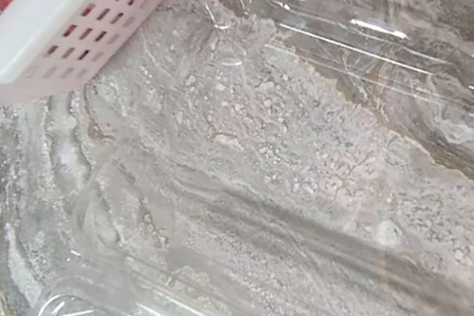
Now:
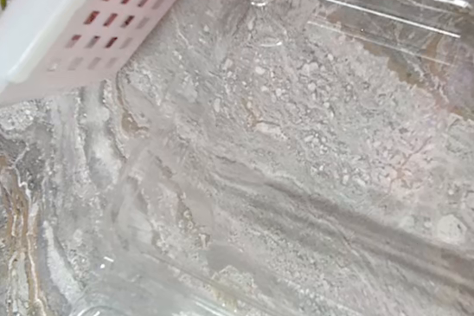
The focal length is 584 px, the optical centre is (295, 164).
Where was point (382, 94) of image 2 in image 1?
[331, 112]
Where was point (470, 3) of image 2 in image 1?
[408, 35]
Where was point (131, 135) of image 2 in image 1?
[96, 143]
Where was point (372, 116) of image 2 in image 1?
[321, 131]
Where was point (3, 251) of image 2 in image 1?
out of view
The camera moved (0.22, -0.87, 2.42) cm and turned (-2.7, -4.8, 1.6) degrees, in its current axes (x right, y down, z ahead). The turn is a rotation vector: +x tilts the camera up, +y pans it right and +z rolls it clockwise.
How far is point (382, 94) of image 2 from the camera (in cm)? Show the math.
Same point in image 1: (331, 112)
Lens distortion: small, but non-square pixels can throw off triangulation
Depth by eye ≈ 23.0 cm
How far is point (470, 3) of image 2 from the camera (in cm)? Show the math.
Same point in image 1: (408, 35)
Lens distortion: small, but non-square pixels can throw off triangulation
Depth by eye ≈ 21.9 cm
